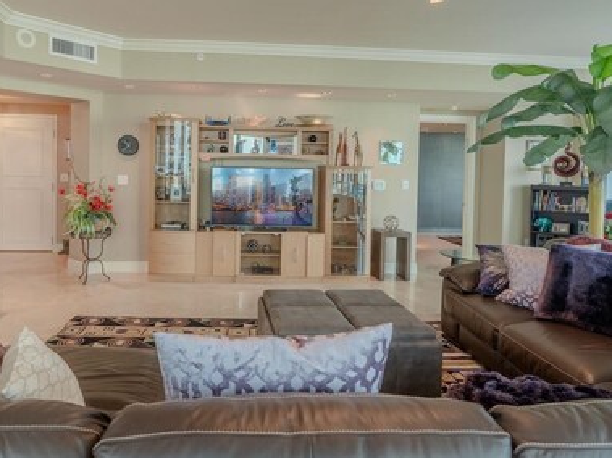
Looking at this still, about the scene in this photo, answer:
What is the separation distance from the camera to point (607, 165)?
2.75m

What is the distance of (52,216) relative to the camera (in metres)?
7.14

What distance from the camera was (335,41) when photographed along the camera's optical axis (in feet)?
16.8

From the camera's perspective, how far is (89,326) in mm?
3943

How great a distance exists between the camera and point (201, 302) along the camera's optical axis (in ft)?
15.9

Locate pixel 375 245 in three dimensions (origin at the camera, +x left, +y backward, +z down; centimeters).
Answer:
(-87, -652, 20)

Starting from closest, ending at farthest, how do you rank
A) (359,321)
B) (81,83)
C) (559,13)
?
1. (359,321)
2. (559,13)
3. (81,83)

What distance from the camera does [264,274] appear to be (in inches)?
243

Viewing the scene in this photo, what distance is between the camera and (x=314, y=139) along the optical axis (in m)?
6.28

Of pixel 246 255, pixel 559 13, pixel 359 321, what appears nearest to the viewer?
pixel 359 321

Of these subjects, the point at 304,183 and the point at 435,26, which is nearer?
the point at 435,26

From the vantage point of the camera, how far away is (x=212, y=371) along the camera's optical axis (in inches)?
46.3

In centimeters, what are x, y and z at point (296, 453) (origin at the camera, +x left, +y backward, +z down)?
(2, -89, 39)

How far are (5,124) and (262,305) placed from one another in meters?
5.84

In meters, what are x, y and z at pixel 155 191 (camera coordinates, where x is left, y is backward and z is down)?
(1.88, -5.92, -0.47)

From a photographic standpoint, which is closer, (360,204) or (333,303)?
(333,303)

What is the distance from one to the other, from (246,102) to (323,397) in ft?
18.0

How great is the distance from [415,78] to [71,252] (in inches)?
185

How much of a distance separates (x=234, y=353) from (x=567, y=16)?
462 cm

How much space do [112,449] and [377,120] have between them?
6019 millimetres

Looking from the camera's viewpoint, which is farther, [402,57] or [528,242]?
[528,242]

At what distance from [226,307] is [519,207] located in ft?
14.0

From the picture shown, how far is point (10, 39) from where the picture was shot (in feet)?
13.5
